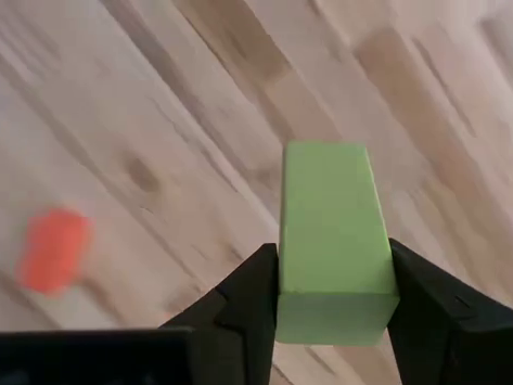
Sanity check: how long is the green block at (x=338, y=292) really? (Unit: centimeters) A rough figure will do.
7 cm
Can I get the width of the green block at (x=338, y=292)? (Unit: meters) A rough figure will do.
0.03 m
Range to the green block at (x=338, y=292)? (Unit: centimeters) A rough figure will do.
8 cm
